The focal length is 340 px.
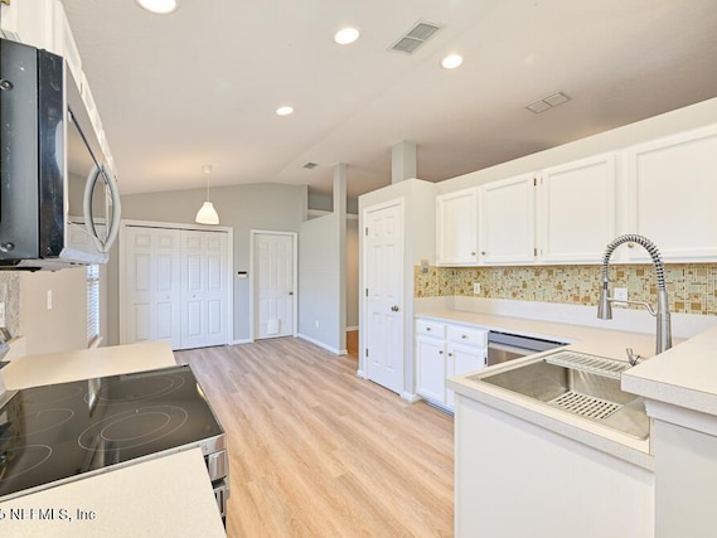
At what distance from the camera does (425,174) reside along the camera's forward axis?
5232 mm

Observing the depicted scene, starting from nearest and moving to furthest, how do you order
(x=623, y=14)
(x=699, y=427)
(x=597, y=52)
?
(x=699, y=427) → (x=623, y=14) → (x=597, y=52)

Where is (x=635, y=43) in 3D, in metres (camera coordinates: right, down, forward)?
(1.71, -1.39, 2.09)

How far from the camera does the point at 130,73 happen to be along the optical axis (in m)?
1.96

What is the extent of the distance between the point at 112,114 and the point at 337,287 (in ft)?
11.0

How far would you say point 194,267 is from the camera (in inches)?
214

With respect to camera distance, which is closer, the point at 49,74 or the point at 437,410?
the point at 49,74

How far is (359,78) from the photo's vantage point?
2.47 metres

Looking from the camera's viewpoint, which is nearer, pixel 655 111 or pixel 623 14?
pixel 623 14

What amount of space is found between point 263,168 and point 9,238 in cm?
449

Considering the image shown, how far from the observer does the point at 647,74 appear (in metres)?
2.42

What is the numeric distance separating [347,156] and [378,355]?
101 inches

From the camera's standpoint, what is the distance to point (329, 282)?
5.32m

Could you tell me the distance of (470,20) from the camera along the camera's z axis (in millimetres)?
1936

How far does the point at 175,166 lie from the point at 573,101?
4.05 m

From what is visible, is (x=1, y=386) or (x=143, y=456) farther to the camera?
(x=1, y=386)

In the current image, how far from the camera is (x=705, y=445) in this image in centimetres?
73

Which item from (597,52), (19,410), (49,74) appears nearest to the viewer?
(49,74)

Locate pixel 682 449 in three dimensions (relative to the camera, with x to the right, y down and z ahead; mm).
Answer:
(726, 404, 756)

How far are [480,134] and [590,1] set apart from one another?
1801mm

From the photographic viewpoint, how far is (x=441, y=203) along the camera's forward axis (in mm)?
3370

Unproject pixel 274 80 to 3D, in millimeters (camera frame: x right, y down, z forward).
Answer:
(-572, -1285, 2330)

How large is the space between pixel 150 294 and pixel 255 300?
1.53 metres
